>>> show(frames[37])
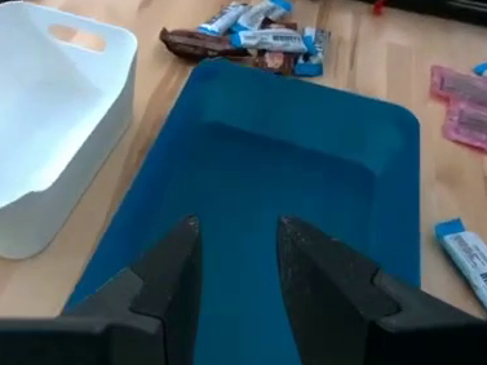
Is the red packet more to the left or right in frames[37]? right
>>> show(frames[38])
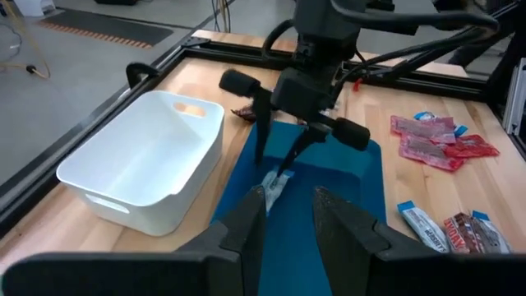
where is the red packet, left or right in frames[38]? right
